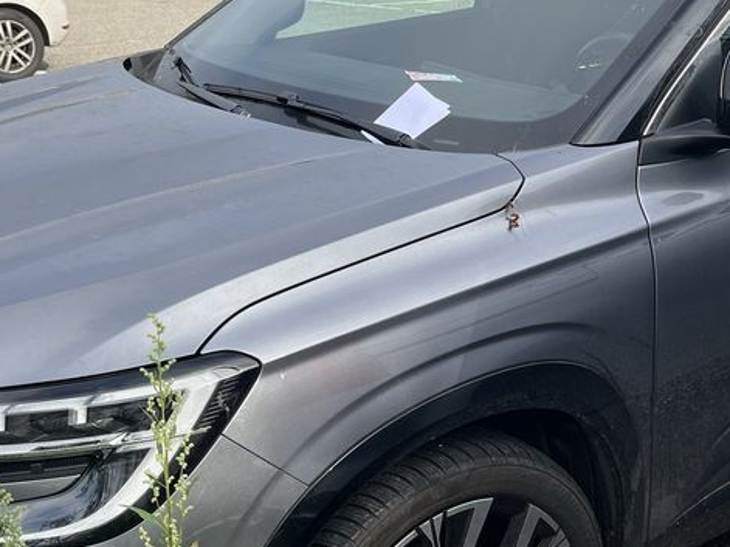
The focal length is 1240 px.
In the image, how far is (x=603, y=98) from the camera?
260cm

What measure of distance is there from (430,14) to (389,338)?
4.69 ft

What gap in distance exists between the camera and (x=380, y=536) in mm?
2084

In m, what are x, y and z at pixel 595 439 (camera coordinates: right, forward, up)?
(0.45, 2.41, -0.33)

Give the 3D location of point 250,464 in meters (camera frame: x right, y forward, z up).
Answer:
(-0.18, 1.95, -0.30)

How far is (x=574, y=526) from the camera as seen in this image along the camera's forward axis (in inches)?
94.1

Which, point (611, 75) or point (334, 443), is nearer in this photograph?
point (334, 443)

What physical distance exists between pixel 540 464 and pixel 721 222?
2.24ft

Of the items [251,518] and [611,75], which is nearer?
[251,518]

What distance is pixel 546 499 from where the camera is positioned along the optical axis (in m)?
2.33

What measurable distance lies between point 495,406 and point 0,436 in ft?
2.80

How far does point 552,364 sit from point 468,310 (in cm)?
22

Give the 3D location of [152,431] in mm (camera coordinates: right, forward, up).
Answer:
(-322, 1867, -240)

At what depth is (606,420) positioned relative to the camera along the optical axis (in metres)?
2.42

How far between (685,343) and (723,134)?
1.45ft

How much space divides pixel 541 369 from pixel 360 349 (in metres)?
0.40

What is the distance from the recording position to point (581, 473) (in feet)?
8.13

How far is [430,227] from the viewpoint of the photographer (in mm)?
2243

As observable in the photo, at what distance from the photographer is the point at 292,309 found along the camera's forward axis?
2048 mm

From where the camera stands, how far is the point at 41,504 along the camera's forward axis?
192cm

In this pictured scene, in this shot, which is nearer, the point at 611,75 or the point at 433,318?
the point at 433,318
